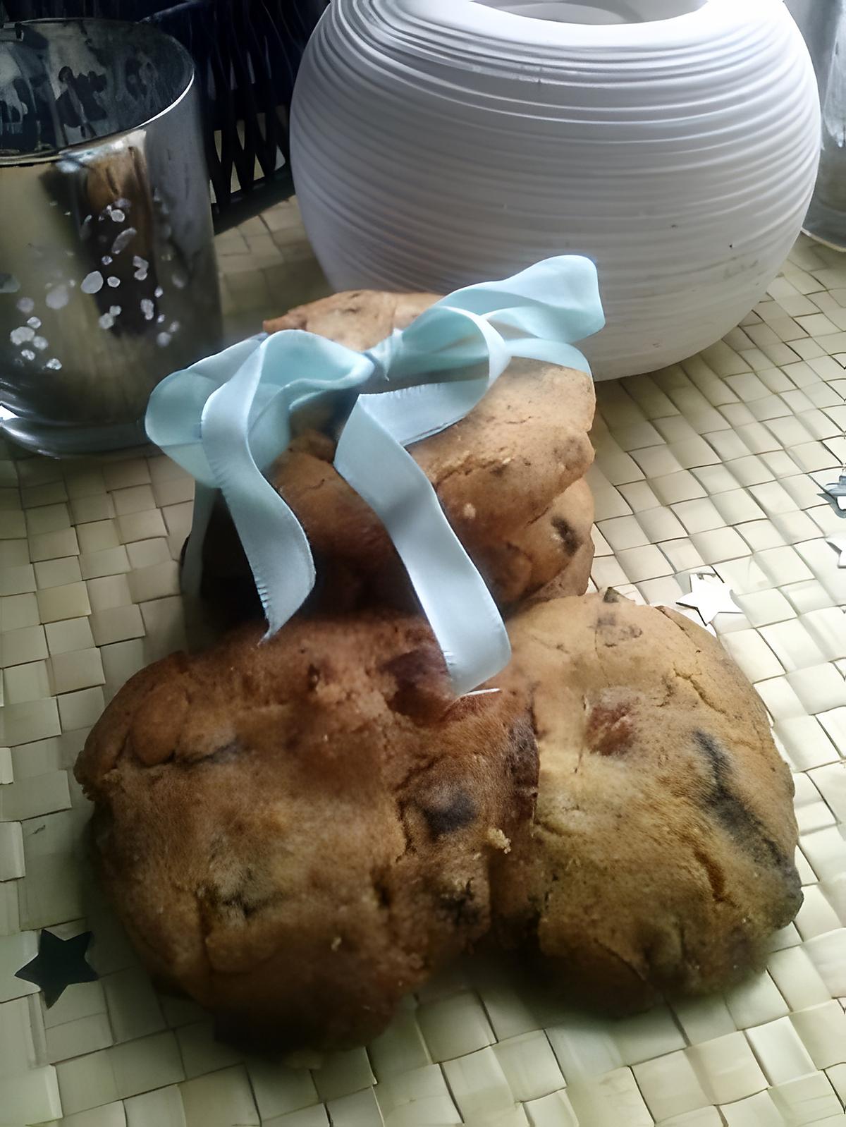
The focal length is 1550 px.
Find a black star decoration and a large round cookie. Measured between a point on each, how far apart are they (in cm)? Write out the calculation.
Black star decoration: pixel (58, 965), depth ~ 27.7 cm
Large round cookie: pixel (305, 821), depth ~ 26.0 cm
Difference in the image plane ~ 5.3 cm
Depth difference = 27.7 - 26.0 = 1.7 cm
Straight-line distance = sqrt(difference in the image plane**2 + depth difference**2) = sqrt(5.3**2 + 1.7**2) = 5.6 cm
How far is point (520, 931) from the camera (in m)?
0.27
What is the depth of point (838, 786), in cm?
30.8
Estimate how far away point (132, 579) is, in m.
0.34
